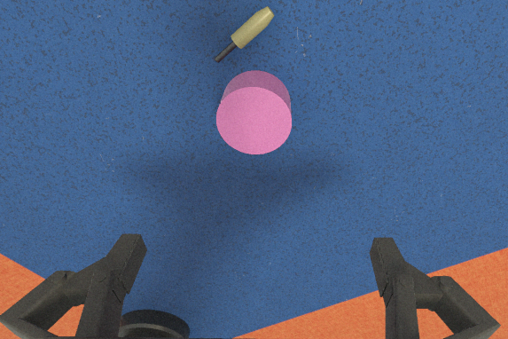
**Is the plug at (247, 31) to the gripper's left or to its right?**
It's left for the plug at (247, 31).

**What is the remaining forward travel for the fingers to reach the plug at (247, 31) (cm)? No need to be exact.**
Around 11 centimetres forward.

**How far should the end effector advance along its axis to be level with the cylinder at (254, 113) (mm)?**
Approx. 87 millimetres.

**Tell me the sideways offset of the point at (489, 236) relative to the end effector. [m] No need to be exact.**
0.21 metres right, more or less.

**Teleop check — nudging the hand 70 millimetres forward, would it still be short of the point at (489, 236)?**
Yes.

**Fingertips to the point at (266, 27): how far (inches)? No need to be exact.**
5 inches, roughly.

